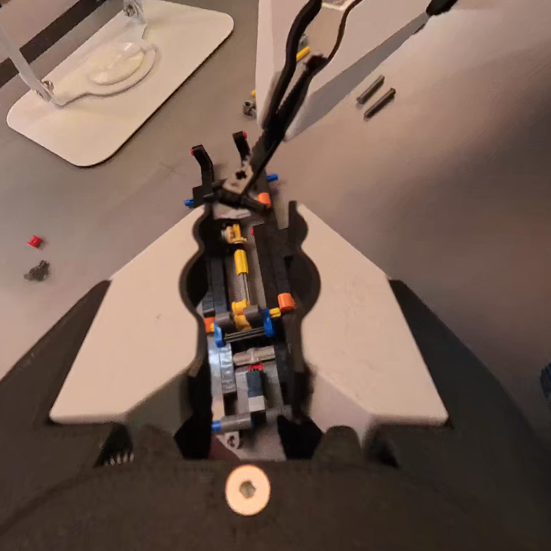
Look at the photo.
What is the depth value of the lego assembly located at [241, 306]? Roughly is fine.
20 cm

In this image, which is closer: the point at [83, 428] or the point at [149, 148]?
the point at [83, 428]

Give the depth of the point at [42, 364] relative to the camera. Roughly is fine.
7 cm

